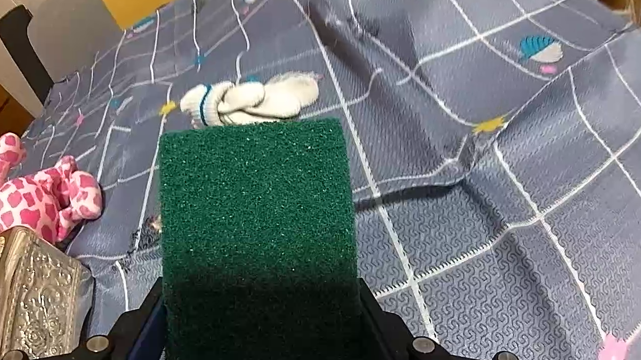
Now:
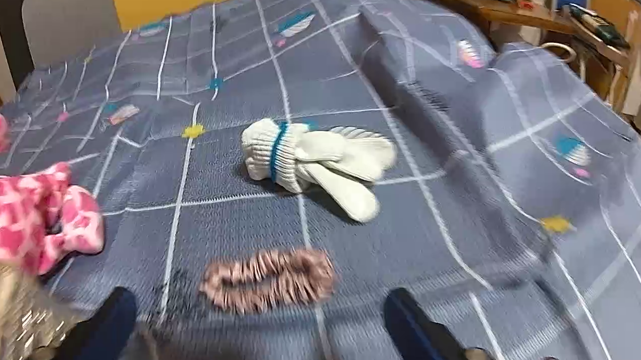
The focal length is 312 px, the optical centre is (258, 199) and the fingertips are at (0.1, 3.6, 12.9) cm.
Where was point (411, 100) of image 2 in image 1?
[338, 34]
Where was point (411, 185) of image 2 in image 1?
[335, 113]
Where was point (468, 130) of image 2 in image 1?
[400, 49]
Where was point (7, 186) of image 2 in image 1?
[25, 182]
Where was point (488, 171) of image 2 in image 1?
[420, 84]
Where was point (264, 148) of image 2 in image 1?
[195, 110]
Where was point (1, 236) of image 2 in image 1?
[23, 216]
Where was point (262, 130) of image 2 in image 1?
[193, 95]
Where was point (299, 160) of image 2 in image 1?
[221, 113]
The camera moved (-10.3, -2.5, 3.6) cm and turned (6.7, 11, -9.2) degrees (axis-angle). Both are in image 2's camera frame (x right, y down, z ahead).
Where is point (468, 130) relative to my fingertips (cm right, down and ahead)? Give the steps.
Match in image 1: (400, 49)
Lens distortion: too large to triangulate
Depth ≈ 24.6 cm
Right of the camera ≈ 20.3 cm
Down from the camera ≈ -6.7 cm
Offset = (right, down, depth) - fingertips = (20.3, -6.7, 24.6) - (0.1, 3.6, 12.9) = (20.2, -10.3, 11.7) cm
Between the fingers? no
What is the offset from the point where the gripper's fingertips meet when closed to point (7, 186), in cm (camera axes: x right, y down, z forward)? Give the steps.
Match in image 1: (25, 182)
Lens distortion: too large to triangulate
Depth ≈ 18.0 cm
Right of the camera ≈ -19.2 cm
Down from the camera ≈ -1.0 cm
Offset = (right, down, depth) - fingertips = (-19.2, -1.0, 18.0) - (0.1, 3.6, 12.9) = (-19.3, -4.6, 5.1) cm
Between the fingers? no
